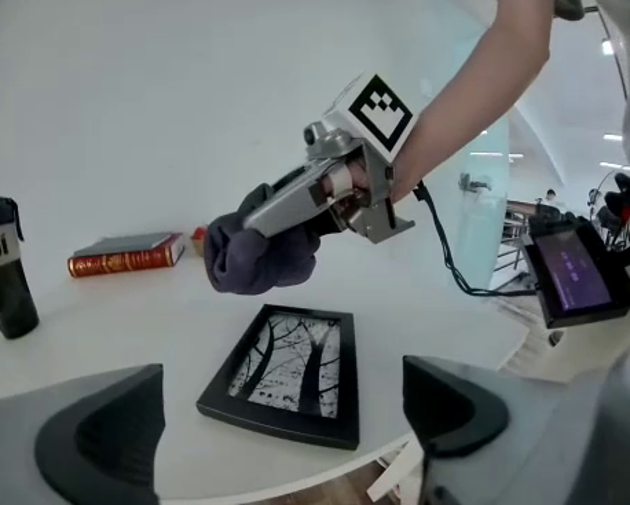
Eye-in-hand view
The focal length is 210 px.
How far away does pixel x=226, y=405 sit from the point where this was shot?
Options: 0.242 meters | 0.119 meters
0.119 meters
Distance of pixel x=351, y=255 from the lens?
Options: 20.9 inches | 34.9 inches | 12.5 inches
20.9 inches
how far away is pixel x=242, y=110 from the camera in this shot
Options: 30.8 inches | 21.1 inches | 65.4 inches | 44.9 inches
21.1 inches
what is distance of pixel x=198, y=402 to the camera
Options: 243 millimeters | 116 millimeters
116 millimeters
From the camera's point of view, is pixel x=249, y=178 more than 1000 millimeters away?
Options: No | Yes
No
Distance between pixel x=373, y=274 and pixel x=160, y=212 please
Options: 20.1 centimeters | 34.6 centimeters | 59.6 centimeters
59.6 centimeters
